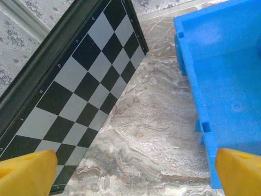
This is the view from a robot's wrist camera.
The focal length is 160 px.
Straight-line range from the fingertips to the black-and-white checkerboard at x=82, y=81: 18 cm.
